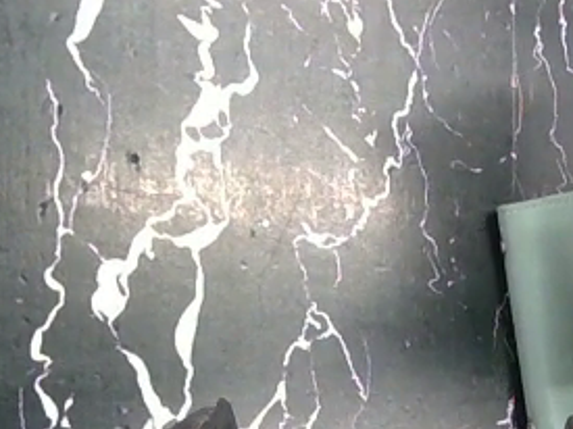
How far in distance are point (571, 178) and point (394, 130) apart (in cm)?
8.0

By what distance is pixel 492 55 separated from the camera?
12.91 inches

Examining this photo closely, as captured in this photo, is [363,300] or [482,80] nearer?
[363,300]

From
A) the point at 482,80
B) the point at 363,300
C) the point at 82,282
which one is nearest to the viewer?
the point at 82,282

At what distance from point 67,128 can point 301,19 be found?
0.091 meters

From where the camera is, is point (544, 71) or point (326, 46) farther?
point (544, 71)

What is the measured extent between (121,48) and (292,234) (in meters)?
0.084

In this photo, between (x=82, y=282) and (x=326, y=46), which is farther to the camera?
(x=326, y=46)

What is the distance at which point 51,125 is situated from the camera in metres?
0.284

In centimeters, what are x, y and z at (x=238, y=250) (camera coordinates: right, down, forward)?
(-1.6, 1.3, 29.4)

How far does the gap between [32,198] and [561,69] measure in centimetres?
21.0

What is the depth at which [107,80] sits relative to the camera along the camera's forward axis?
0.950 feet

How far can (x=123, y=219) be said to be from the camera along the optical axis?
11.26 inches

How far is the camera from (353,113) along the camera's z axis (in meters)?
0.311

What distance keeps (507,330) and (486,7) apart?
128 millimetres

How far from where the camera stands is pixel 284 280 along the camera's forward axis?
29.7 cm

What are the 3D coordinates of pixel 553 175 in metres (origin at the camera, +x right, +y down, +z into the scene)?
(0.109, -0.016, 0.330)

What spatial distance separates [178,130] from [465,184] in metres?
0.110

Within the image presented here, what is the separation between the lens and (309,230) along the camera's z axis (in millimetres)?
301

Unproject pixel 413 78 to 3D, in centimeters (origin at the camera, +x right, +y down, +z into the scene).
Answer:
(4.9, -5.2, 31.8)

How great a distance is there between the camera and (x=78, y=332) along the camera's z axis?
0.278 meters

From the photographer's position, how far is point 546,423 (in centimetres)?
30.2

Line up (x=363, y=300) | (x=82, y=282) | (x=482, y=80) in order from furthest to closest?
(x=482, y=80), (x=363, y=300), (x=82, y=282)
